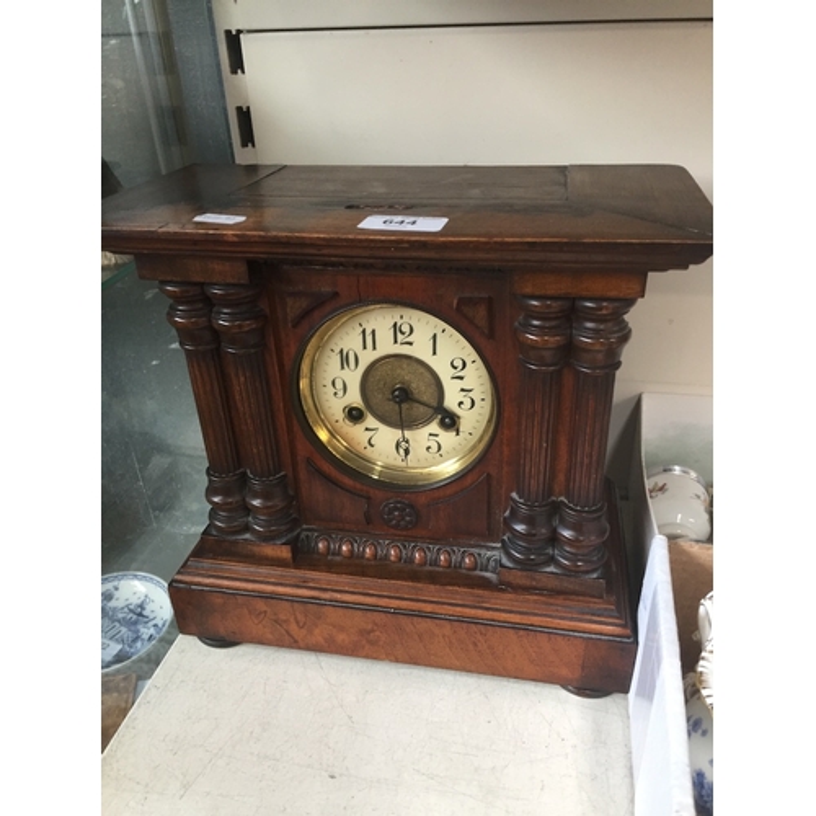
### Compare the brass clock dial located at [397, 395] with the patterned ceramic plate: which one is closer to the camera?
the brass clock dial

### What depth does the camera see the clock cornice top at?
73.0 centimeters

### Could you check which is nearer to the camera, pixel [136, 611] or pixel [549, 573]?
pixel [549, 573]

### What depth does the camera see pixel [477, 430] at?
73.4 centimeters

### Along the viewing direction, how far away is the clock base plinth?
75.6 centimeters

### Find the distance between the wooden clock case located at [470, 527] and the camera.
76.2 centimeters

